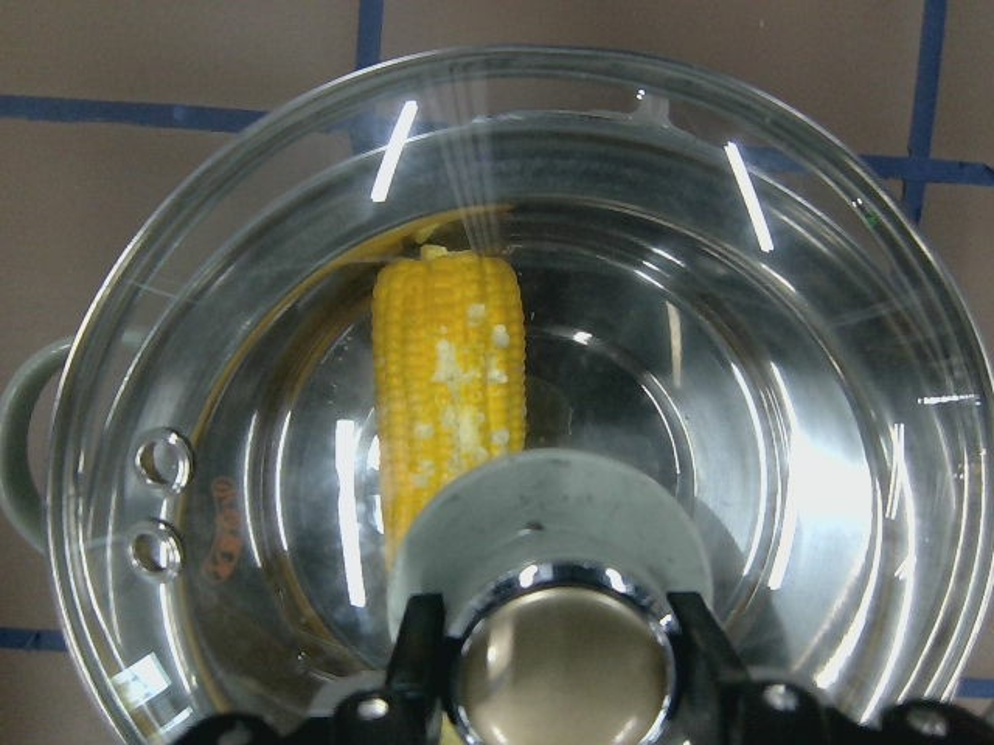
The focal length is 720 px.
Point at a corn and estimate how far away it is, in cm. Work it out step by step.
Location: (446, 309)
Edges: (376, 401), (524, 401)
Apparent size = 524 − 376 = 148 px
Actual size ≈ 4.8 cm
Distance = focal length × actual size ÷ apparent size = 720 × 4.8 ÷ 148 = 23.4 cm
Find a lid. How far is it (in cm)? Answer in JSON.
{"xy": [747, 334], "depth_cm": 24.8}
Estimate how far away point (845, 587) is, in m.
0.227
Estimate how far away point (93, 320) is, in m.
0.187
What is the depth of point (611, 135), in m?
0.189
